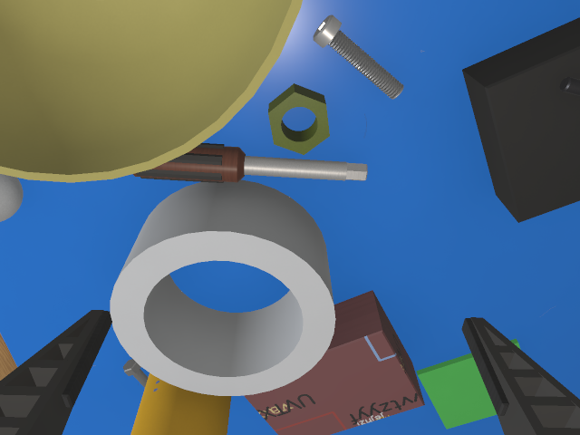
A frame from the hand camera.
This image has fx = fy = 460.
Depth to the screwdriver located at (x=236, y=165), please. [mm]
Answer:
211 mm
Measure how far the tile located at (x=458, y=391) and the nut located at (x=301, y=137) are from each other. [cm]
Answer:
21.8 cm
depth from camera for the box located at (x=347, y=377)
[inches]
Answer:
10.4 in
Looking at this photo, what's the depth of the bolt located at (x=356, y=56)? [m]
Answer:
0.194 m
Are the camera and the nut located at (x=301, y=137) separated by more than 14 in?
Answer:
no
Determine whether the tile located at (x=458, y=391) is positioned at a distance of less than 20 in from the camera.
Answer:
yes
